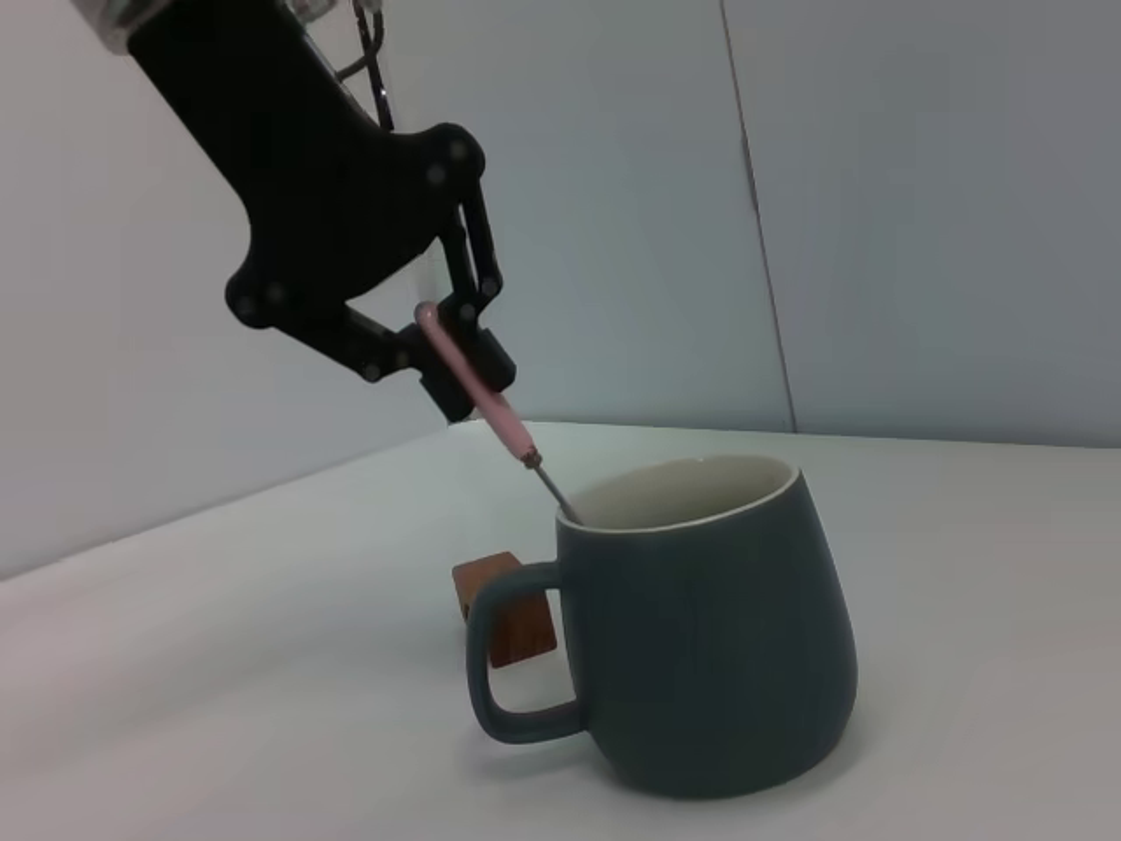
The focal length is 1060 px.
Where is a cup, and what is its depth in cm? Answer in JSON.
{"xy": [710, 631], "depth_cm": 31.0}
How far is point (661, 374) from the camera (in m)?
0.813
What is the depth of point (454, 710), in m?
0.422
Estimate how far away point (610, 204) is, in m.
0.797
